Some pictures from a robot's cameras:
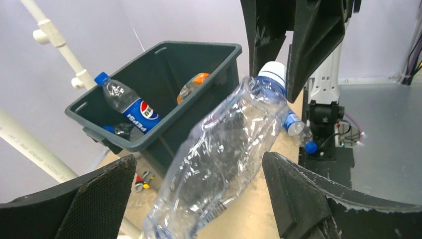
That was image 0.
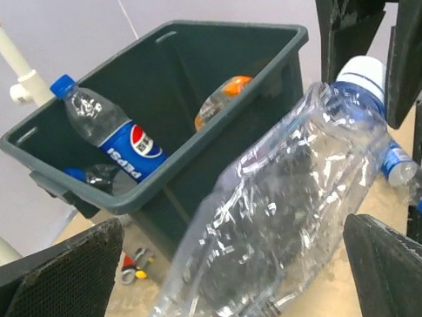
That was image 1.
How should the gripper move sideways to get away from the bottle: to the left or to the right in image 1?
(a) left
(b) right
(b) right
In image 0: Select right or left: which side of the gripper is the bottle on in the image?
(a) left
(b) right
(a) left
